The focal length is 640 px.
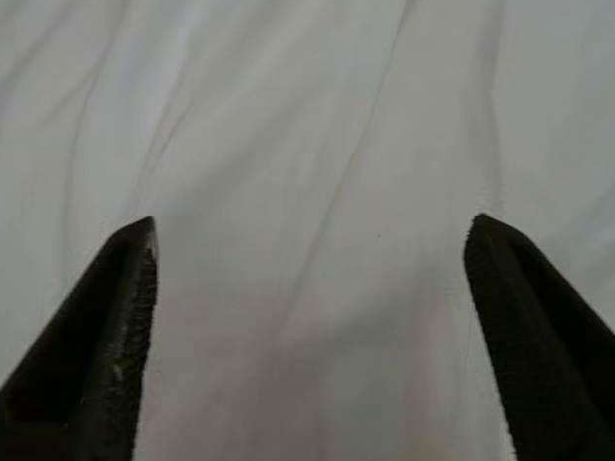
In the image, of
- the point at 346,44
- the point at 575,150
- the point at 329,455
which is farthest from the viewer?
the point at 575,150

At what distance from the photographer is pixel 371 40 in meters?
0.174

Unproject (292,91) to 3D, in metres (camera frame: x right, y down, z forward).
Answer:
(-0.004, -0.035, 0.162)

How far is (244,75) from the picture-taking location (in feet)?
0.531

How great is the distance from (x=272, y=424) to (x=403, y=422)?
1.19 inches

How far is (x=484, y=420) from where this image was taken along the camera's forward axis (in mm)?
157

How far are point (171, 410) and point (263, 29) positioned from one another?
0.097 meters

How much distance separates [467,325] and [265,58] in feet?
0.275

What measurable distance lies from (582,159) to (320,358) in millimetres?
158

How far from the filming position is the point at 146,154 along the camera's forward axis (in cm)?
15.3

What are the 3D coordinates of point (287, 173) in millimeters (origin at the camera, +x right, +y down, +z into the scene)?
(-5, -14, 155)

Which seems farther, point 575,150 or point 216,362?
point 575,150

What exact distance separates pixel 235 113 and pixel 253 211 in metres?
0.026

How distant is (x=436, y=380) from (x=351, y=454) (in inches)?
1.08

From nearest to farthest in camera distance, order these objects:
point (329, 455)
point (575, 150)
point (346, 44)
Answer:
point (329, 455)
point (346, 44)
point (575, 150)

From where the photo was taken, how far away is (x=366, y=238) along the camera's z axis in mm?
155

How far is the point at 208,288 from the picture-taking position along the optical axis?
0.145 m

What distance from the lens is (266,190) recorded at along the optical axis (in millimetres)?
153

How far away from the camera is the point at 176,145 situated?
15.4 cm

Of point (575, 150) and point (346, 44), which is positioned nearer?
point (346, 44)

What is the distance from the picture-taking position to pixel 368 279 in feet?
0.498

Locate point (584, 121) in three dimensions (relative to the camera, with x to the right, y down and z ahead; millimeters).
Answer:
(104, -41, 254)

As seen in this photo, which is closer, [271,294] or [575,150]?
[271,294]
